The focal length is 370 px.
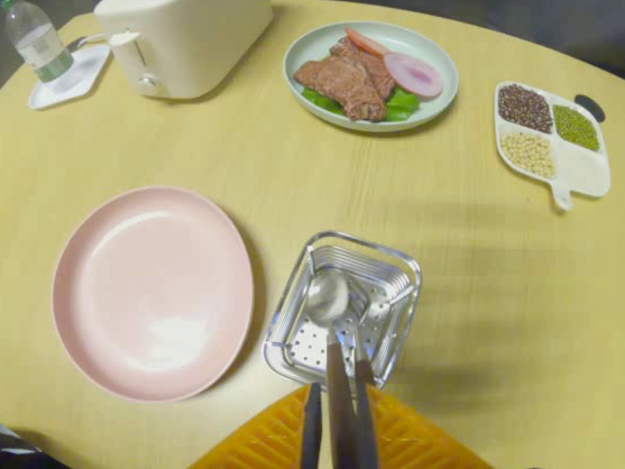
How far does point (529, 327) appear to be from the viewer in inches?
11.50

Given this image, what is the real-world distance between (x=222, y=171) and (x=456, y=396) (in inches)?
13.21

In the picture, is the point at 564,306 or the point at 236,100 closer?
the point at 564,306

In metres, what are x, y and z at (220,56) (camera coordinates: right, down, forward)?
(-0.113, -0.239, 0.377)

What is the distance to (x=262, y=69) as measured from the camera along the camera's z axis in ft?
1.390

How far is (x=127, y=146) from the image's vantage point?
15.30 inches

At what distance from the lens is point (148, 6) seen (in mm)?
254

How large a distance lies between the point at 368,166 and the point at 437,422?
0.946 ft

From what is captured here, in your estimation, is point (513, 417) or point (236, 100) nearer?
point (513, 417)

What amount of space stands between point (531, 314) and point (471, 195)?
0.148 metres

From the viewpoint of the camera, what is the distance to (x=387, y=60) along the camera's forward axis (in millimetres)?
385

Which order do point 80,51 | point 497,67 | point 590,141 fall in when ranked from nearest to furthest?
point 590,141 < point 497,67 < point 80,51

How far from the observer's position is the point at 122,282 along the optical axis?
1.037ft

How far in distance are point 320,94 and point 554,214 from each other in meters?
0.294

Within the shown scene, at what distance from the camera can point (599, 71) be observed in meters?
0.420

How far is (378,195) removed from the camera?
1.147ft

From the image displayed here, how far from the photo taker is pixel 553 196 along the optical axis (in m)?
0.336

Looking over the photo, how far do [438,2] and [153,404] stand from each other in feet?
2.489

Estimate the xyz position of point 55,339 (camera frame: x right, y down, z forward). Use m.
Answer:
(-0.275, 0.121, 0.303)

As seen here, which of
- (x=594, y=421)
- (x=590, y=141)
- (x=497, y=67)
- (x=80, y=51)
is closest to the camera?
(x=594, y=421)

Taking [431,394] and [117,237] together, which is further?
[117,237]

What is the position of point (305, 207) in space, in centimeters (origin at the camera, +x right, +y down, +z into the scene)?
(-0.7, -3.0, 34.8)

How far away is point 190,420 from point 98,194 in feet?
0.941
